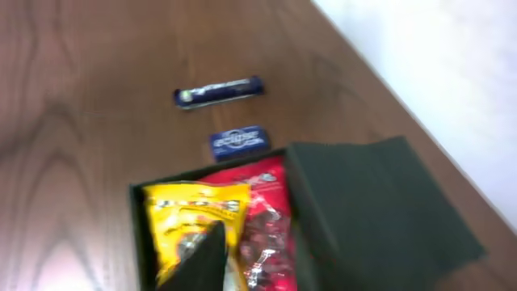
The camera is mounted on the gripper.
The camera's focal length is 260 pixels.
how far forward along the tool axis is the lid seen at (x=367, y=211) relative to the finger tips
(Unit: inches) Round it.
I'd say 8 inches.
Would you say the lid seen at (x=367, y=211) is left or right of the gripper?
It's right for the lid seen at (x=367, y=211).
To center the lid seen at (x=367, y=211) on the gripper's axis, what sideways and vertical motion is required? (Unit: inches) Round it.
It's 6 inches right and 6 inches down in the gripper's frame.
